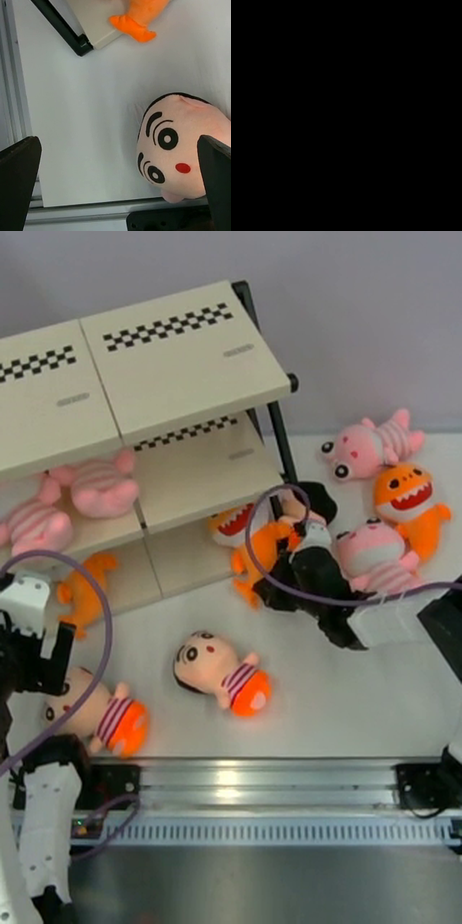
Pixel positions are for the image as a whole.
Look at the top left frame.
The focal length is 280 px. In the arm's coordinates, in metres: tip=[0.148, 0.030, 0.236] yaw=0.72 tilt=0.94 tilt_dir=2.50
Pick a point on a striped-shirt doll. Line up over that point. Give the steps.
Striped-shirt doll: at (186, 132)
Where the gripper would land: (156, 131)
Gap right in the picture ~ 0.030 m
Gap up in the picture ~ -0.001 m
Picture right, in the arm's axes = (cos(yaw), sin(yaw)) = (cos(0.72), sin(0.72)) = (0.752, 0.659)
Picture up, in the arm's axes = (-sin(yaw), cos(yaw)) = (-0.659, 0.752)
Move = gap right * picture right + gap up * picture up = 0.030 * (0.752, 0.659) + (-0.001) * (-0.659, 0.752) = (0.023, 0.019) m
Goal = tip + move = (0.148, 0.030) + (0.023, 0.019) = (0.171, 0.049) m
Length of the move = sqrt(0.023**2 + 0.019**2) = 0.030 m
Already lined up (within 0.02 m)? 0.030 >= 0.02, so no
